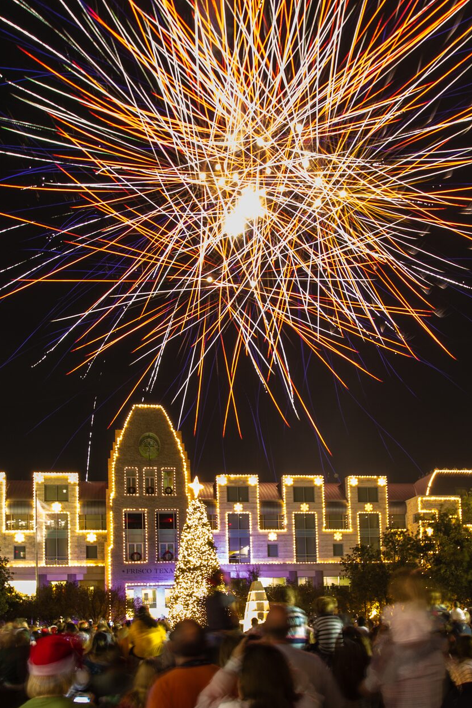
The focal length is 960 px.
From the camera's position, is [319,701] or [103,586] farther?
[103,586]

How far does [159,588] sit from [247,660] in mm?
50758

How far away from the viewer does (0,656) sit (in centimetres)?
887

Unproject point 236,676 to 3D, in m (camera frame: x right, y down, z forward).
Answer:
(0.00, 1.70, 5.01)

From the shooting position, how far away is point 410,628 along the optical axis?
20.0 feet

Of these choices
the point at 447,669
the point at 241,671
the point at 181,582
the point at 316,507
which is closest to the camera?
the point at 241,671

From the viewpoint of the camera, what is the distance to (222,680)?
503 cm

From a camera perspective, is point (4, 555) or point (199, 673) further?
point (4, 555)

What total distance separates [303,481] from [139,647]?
4892 cm

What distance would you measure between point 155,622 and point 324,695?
433 centimetres

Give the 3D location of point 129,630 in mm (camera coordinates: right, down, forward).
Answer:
(-1129, 2951, 10186)

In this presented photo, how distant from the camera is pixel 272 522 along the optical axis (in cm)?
5747

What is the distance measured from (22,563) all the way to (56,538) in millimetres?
2244

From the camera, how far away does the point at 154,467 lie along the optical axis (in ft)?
178

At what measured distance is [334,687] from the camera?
6347mm

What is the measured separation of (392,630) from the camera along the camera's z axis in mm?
6369

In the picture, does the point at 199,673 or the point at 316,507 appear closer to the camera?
the point at 199,673

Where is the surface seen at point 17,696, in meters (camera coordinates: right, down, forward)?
(-1.91, 3.02, 8.43)

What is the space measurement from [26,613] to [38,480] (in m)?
8.14

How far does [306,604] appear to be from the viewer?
48.9m

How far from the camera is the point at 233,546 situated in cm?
5624

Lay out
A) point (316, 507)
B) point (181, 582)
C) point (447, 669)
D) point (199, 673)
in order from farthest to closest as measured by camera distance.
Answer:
point (316, 507)
point (181, 582)
point (447, 669)
point (199, 673)

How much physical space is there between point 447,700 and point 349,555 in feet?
158
